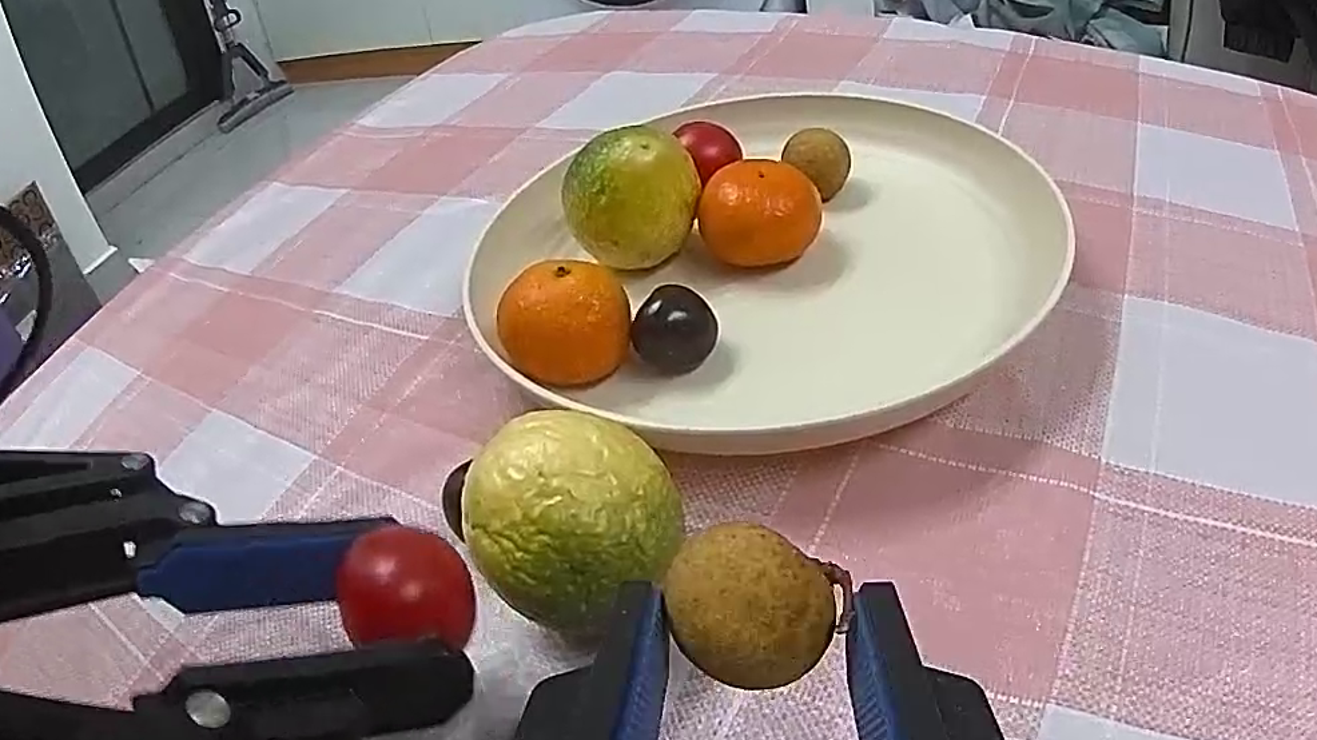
I need the width of the yellow-green wrinkled round fruit @ [631, 189]. I need it in centimetres. Use a full sentence.
Answer:
The breadth of the yellow-green wrinkled round fruit @ [631, 189] is about 4.4 cm.
